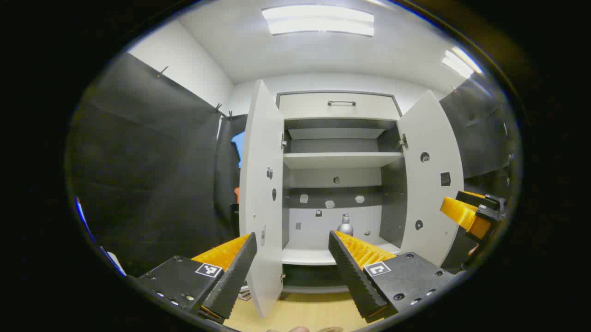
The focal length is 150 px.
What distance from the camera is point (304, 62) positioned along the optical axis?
163.0 centimetres

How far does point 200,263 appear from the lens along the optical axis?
6.4cm

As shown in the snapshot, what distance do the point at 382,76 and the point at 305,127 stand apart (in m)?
2.35

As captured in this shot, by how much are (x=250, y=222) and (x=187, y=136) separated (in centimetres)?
91.8

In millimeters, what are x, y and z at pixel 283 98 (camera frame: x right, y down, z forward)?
(-50, -328, 547)

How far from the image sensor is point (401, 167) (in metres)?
0.47

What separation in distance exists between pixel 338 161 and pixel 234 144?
2.967 ft

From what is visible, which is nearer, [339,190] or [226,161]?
[339,190]

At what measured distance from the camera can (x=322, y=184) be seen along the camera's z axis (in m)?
0.70

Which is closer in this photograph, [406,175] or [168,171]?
[406,175]

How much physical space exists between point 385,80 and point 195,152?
278.6cm

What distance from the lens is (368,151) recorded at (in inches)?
27.40

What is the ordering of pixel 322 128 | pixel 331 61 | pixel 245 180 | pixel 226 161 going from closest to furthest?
pixel 245 180 → pixel 322 128 → pixel 226 161 → pixel 331 61

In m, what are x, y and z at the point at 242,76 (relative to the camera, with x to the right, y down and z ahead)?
(-0.873, -1.725, 1.859)

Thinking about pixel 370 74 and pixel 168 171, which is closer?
pixel 168 171

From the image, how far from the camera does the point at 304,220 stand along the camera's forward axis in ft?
2.23

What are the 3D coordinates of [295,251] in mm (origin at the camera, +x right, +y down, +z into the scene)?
(0, 395, 530)

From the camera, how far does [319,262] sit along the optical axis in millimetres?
415

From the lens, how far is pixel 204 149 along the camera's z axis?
3.054ft

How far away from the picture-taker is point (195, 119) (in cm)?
83.8

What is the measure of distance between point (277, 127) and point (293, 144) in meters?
0.32

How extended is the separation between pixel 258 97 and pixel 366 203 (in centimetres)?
68.2

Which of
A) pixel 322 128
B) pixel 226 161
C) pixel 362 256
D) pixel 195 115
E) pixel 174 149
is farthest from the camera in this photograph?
pixel 226 161
